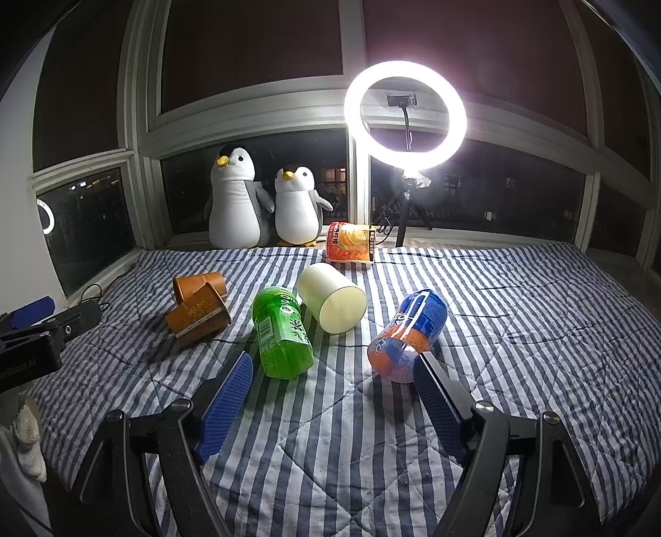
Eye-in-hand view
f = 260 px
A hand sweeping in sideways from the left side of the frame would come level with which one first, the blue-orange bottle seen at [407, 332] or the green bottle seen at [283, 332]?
the green bottle
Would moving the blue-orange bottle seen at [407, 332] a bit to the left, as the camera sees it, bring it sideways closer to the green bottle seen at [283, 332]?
yes
